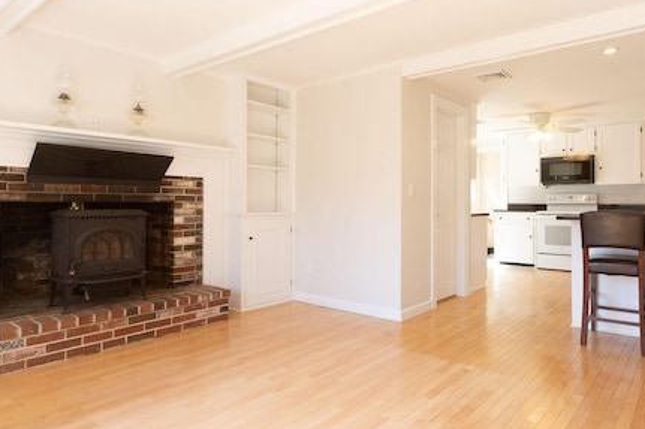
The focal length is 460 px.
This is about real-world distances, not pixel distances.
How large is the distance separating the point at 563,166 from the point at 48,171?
6278 millimetres

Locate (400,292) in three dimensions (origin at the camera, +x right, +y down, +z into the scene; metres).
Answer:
(0.71, 0.69, 4.07)

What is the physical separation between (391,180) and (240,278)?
1725 millimetres

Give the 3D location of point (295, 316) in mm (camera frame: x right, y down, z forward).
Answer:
(-226, 927, 4290)

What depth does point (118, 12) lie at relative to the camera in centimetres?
329

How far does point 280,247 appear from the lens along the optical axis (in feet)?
15.9

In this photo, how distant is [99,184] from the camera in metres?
3.88

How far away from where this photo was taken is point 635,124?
19.2 ft

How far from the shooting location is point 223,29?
11.6 feet

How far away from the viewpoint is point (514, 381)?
2.58 meters

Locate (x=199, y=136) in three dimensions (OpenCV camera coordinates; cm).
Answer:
(-114, -74, 453)

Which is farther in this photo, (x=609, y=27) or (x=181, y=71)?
(x=181, y=71)

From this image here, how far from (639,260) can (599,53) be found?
1.66m

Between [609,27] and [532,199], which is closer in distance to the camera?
[609,27]

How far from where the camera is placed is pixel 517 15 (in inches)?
113

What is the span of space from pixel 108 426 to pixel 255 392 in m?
0.69

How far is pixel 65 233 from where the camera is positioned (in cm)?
356

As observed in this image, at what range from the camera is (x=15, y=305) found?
12.2 feet

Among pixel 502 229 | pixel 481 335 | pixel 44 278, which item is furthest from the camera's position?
pixel 502 229

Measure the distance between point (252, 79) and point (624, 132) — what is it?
5095 millimetres

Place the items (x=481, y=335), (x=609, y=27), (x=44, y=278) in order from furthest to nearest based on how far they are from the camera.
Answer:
(x=44, y=278) → (x=481, y=335) → (x=609, y=27)

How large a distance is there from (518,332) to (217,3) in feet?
10.8

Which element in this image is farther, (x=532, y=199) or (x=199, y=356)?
(x=532, y=199)
